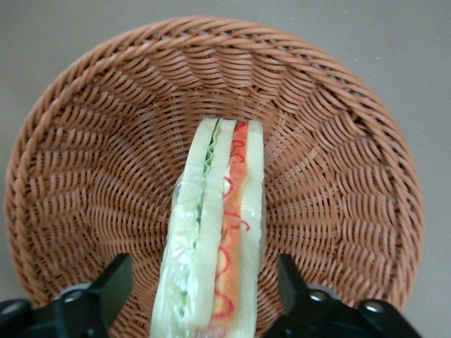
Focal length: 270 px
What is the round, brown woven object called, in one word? Basket
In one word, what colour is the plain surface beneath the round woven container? Grey
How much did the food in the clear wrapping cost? The photo doesn't show a price, so I can't tell what it cost.
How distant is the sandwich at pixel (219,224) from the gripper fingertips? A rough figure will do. about 3 cm
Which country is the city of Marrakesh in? Marrakesh is in Morocco.
